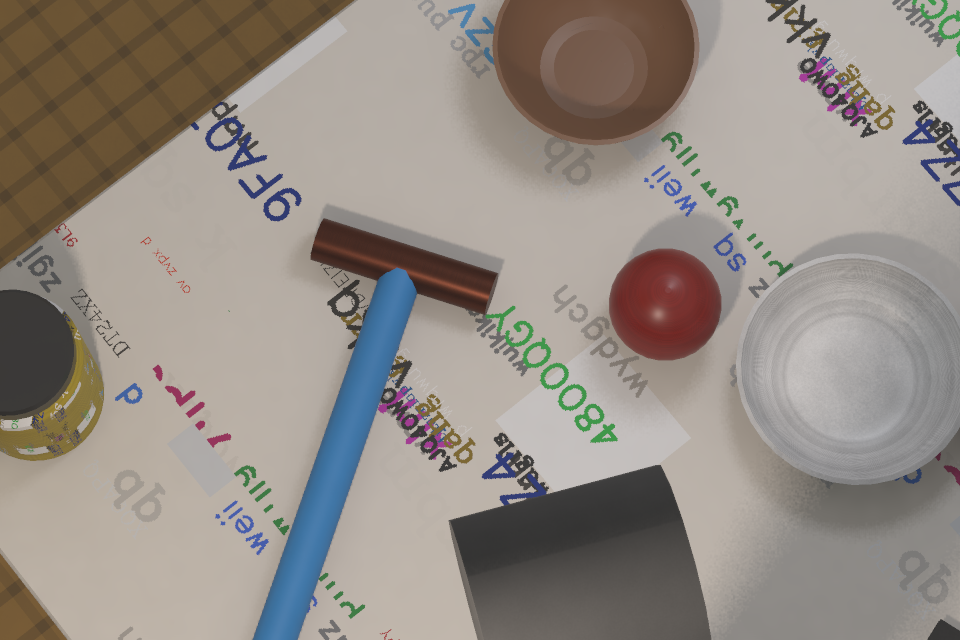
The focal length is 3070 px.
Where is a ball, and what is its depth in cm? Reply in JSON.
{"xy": [665, 304], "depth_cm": 177.8}
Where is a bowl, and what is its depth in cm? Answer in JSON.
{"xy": [596, 64], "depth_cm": 188.0}
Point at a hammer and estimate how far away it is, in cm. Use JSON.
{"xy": [359, 396], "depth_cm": 180.8}
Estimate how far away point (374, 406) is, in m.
1.813
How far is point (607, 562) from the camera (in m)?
1.167
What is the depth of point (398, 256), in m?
1.827
